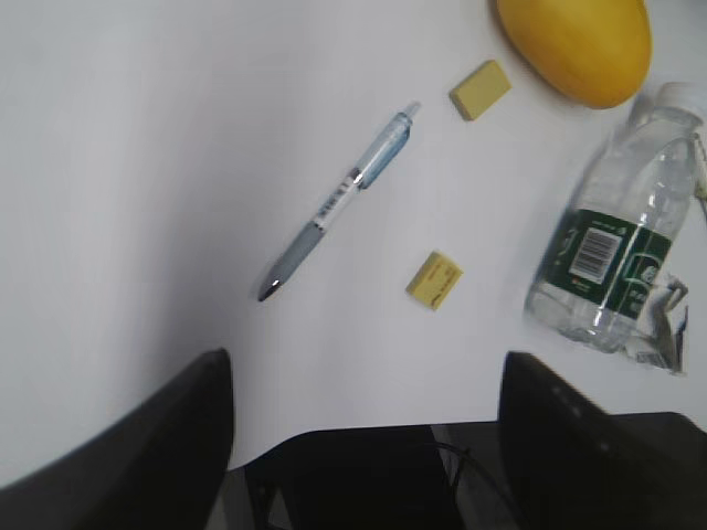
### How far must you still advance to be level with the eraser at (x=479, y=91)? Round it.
About 9 in

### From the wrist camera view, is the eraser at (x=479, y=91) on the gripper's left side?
No

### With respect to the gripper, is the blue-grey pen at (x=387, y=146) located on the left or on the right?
Right

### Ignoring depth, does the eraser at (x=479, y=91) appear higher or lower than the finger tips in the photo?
Higher

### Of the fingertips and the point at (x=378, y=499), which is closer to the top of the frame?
The fingertips

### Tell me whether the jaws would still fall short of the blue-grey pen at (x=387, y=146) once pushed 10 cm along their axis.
Yes

